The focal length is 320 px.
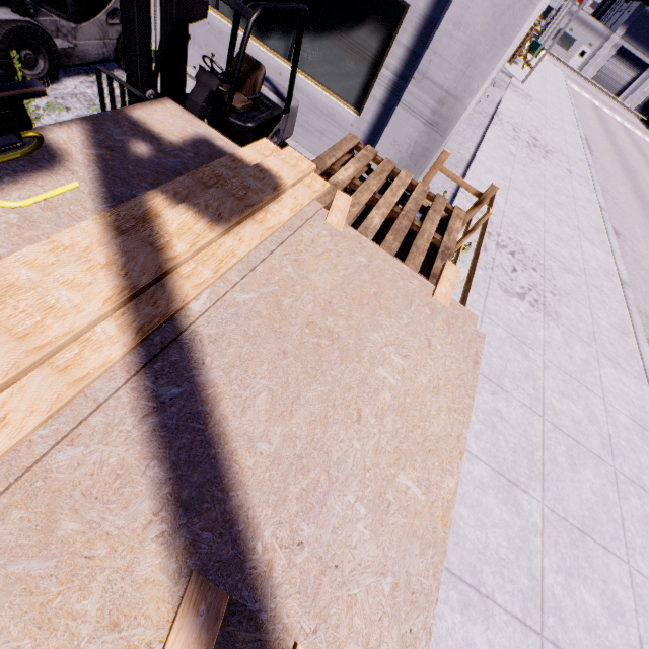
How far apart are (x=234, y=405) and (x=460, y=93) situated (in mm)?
5279

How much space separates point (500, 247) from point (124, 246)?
7354 mm

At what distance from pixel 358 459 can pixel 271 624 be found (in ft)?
2.13

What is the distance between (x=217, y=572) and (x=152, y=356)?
0.88 m

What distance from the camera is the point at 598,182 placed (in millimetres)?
15305

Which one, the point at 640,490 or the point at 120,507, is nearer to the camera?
the point at 120,507

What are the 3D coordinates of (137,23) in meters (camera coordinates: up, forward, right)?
(2.63, 2.83, -1.63)

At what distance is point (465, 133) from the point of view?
10984 millimetres

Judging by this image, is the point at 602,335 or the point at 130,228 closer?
the point at 130,228

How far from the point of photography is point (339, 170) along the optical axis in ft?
12.5

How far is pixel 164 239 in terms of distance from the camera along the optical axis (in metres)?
1.68

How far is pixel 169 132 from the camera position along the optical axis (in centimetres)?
231

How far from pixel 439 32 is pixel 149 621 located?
609 centimetres

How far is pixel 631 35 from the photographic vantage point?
4519 cm

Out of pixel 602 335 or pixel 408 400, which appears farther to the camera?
pixel 602 335

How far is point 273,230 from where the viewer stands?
2.13 meters

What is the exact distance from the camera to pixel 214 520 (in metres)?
1.16

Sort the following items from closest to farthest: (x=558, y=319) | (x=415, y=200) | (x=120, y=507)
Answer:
(x=120, y=507), (x=415, y=200), (x=558, y=319)

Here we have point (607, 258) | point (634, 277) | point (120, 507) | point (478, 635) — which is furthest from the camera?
point (634, 277)

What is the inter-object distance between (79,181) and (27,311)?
3.09 feet

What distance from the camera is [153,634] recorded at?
1002 millimetres

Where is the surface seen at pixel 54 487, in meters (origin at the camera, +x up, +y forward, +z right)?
(-0.55, 1.09, -0.91)

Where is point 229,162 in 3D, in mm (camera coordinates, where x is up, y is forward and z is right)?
(1163, 2334, -682)
